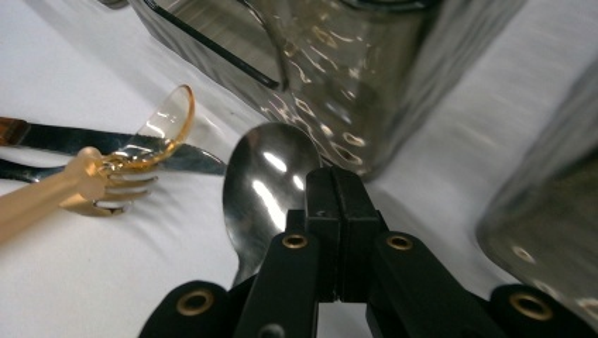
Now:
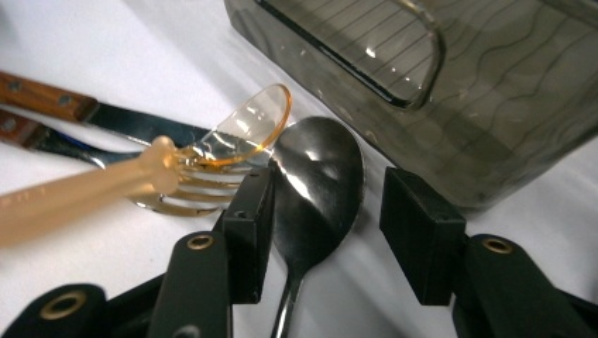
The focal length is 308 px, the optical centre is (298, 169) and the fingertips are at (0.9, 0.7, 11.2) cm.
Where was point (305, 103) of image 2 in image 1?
[221, 97]
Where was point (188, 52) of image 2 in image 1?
[112, 65]
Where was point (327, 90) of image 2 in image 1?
[233, 82]
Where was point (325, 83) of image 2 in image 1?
[228, 77]
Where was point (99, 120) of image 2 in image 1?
[30, 140]
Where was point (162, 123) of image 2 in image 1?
[90, 134]
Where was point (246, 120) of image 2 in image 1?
[160, 123]
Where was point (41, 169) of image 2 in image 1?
out of view
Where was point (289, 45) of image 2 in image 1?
[192, 47]
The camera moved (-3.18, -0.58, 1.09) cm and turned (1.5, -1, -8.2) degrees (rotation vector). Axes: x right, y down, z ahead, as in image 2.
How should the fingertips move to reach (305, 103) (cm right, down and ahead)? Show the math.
Match in image 1: (221, 97)
Lens distortion: small
Without the rotation = (221, 97) rotated by (-1.5, 1, 8.2) degrees = (237, 96)
Disparity in x = 237 - 305 = -68 px
Pixels from centre = 237 - 298 = -61 px
Depth = (focal length * move right - pixels from centre * move ahead) / disparity = (308 * (-3.18) - (-61) * 1.09) / (-68) = (-979.44 - (-66.49)) / (-68) = -912.95 / (-68) = 13.4 cm
Right of the camera = (x - centre x) * depth / focal length = (305 - 298) * 13.4 / 308 = 0.3 cm
Down from the camera = (y - centre y) * depth / focal length = (103 - 169) * 13.4 / 308 = -2.9 cm
From the fingertips = (right, down, depth) - fingertips = (0.3, -2.9, 13.4) - (0.9, 0.7, 11.2) = (-0.6, -3.6, 2.2) cm
If I closed now, would that point be between the fingertips? no
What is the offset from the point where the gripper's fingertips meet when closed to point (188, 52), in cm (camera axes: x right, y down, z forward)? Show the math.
Match in image 1: (112, 65)
Lens distortion: small
Without the rotation = (112, 65) rotated by (-1.5, 1, 8.2) degrees = (137, 50)
Disparity in x = 137 - 188 = -51 px
Pixels from centre = 137 - 298 = -161 px
Depth = (focal length * move right - pixels from centre * move ahead) / disparity = (308 * (-3.18) - (-161) * 1.09) / (-51) = (-979.44 - (-175.49)) / (-51) = -803.95 / (-51) = 15.8 cm
Right of the camera = (x - centre x) * depth / focal length = (188 - 298) * 15.8 / 308 = -5.6 cm
Down from the camera = (y - centre y) * depth / focal length = (52 - 169) * 15.8 / 308 = -6.0 cm
From the fingertips = (right, down, depth) - fingertips = (-5.6, -6.0, 15.8) - (0.9, 0.7, 11.2) = (-6.5, -6.7, 4.6) cm
If I closed now, would that point be between the fingertips? no
